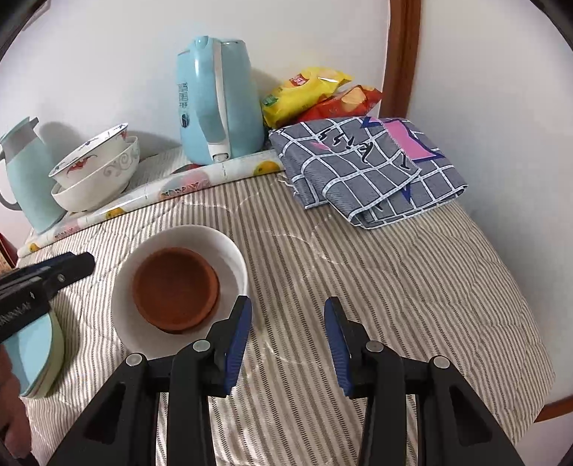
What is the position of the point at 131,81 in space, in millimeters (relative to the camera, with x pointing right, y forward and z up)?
(-297, 296, 298)

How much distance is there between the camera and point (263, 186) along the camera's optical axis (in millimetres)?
321

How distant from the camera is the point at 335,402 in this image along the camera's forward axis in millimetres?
147

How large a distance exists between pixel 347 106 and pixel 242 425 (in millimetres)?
422

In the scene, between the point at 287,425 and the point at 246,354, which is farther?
the point at 246,354

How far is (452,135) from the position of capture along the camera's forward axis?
36.8 centimetres

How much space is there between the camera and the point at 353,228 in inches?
10.58

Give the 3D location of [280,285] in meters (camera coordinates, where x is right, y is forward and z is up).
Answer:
(-0.005, 0.221, -0.051)

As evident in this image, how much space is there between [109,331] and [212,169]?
250 mm

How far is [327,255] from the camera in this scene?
9.60 inches

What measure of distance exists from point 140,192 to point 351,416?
0.375m

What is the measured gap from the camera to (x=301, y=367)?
16.8 centimetres

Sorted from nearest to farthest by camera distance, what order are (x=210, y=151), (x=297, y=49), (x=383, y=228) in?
(x=383, y=228), (x=210, y=151), (x=297, y=49)

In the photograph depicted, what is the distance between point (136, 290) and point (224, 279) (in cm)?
7.7

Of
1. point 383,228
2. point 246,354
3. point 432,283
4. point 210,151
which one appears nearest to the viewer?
point 246,354

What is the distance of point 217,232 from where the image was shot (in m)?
0.187

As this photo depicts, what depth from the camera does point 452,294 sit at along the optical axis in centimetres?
20.5

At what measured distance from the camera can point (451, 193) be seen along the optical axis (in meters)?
0.275

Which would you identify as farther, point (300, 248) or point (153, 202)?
point (153, 202)

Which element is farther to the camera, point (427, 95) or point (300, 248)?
point (427, 95)

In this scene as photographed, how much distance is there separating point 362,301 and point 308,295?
53 millimetres

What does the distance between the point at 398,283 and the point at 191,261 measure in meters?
0.205

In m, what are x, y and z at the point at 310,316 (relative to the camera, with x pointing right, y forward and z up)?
(0.022, 0.199, -0.076)
